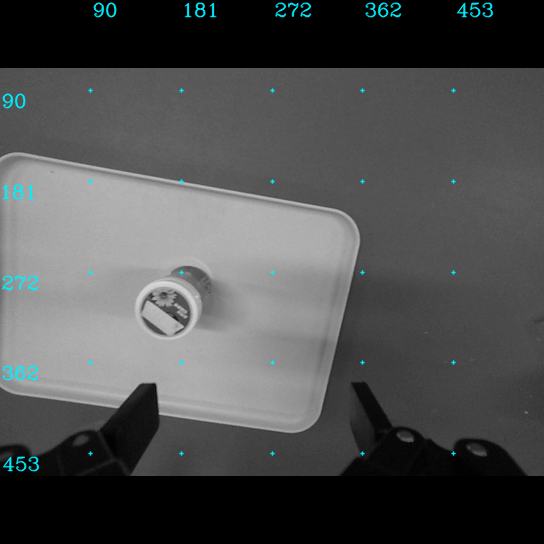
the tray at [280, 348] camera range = 38.3 centimetres
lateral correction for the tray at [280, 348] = 1.4 centimetres right
